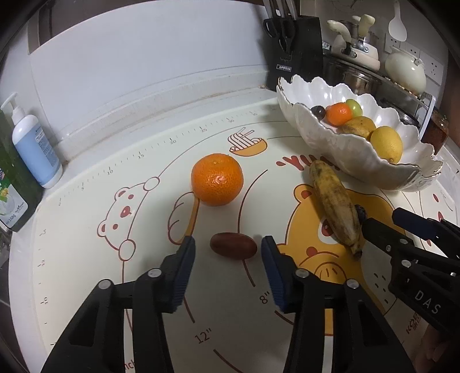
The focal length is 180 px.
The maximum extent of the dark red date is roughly 34 mm.
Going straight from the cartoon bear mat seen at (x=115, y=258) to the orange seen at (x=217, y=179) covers 113 mm.
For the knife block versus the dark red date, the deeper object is the knife block.
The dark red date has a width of 20 mm.
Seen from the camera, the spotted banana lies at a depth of 127 mm.
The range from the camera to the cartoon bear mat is 124 mm.
